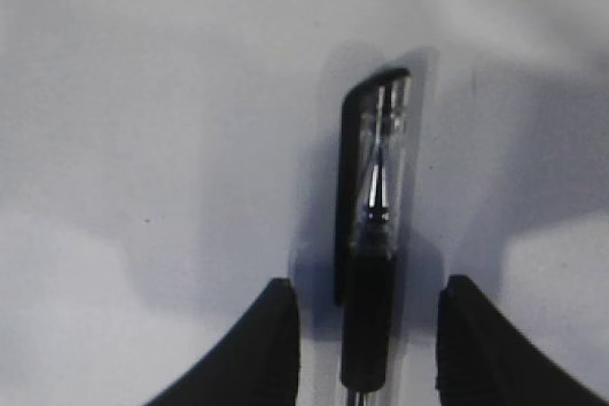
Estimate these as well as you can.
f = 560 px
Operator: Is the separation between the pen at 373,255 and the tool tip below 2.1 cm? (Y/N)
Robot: Y
